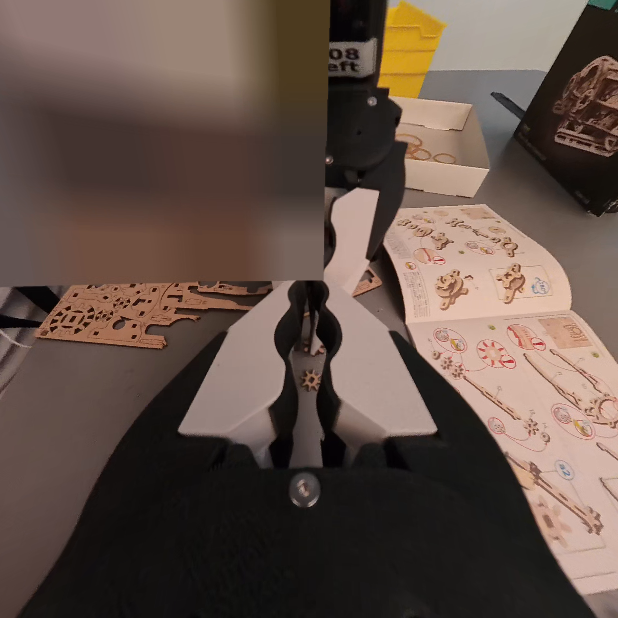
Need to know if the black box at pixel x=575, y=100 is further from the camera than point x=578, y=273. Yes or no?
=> yes
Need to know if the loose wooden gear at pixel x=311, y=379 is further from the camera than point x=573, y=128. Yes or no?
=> no
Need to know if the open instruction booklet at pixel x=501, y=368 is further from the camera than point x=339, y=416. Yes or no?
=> yes
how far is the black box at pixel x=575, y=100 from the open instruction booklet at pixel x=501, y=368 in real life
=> 0.349 metres
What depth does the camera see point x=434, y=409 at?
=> 0.069 metres
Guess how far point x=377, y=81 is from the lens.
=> 0.154 metres
